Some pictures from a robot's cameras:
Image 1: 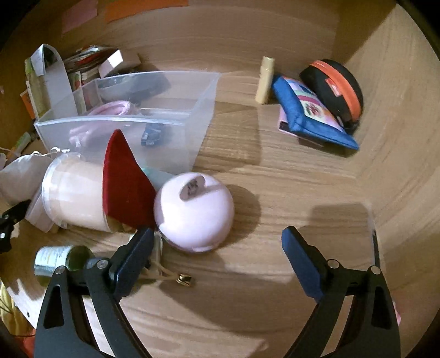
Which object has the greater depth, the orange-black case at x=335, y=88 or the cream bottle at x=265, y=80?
The cream bottle sits farther back.
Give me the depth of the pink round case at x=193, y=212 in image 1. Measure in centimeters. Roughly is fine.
That's 11 centimeters.
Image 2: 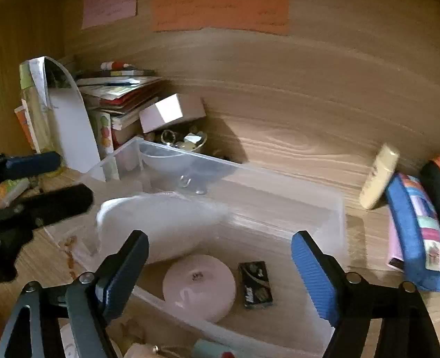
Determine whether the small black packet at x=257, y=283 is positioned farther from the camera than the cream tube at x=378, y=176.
No
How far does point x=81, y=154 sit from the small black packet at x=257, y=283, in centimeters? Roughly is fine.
Best guess: 32 centimeters.
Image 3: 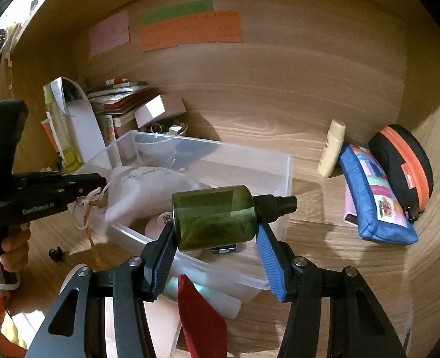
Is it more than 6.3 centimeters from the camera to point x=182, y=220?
Yes
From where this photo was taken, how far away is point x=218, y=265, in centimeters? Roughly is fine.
Its depth is about 18 centimeters.
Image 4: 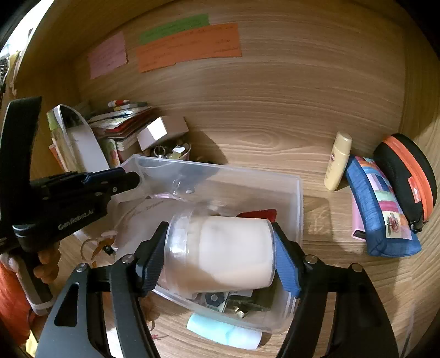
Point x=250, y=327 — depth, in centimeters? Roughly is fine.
Estimated at 8 centimeters.
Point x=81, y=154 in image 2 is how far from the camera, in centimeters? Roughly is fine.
It's roughly 30 centimeters from the lens.
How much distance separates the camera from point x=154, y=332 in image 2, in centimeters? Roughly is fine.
About 15 centimeters.
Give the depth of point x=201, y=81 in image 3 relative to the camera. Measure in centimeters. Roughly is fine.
Depth: 30 centimeters.
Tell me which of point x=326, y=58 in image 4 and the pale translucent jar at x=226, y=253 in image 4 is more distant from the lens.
Point x=326, y=58 in image 4, I'd say.
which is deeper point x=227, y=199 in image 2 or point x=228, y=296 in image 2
Point x=227, y=199 in image 2 is the more distant one.
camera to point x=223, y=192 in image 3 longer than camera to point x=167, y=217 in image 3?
No
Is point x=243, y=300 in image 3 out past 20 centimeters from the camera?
No
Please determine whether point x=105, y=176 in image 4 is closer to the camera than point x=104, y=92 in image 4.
Yes
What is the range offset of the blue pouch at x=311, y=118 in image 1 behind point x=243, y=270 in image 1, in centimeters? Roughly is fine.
About 7 centimeters further away.
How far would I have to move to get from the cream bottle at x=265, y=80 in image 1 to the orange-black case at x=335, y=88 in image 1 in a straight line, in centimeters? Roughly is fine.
approx 14 centimeters
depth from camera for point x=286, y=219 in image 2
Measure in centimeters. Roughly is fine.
Estimated at 24 centimeters.
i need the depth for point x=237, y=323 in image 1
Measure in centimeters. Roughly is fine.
It's about 9 centimeters away.
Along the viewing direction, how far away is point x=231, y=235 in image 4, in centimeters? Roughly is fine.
It's roughly 10 centimeters from the lens.
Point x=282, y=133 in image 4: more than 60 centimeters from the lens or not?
No
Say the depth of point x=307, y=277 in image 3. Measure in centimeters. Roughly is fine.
6 centimeters.
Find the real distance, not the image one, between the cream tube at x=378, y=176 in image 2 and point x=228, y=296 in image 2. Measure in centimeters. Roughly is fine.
About 25 centimeters apart.
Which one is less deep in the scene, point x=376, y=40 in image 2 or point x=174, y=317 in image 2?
Point x=174, y=317 in image 2 is closest.
